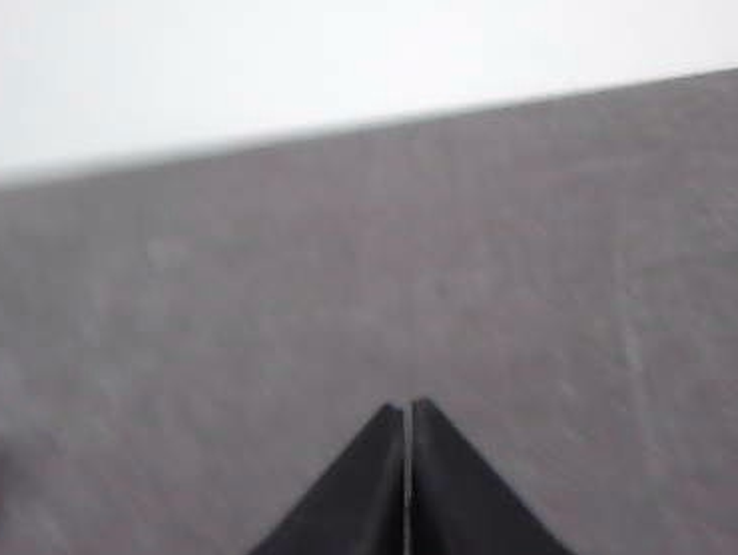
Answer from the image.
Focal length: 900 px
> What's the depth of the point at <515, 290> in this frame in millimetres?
460 mm.
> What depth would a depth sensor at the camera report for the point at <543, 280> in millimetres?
463 mm.
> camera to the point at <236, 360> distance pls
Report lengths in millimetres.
443 mm.
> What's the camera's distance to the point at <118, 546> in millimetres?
343 mm.
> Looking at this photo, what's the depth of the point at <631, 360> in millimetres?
392 mm.
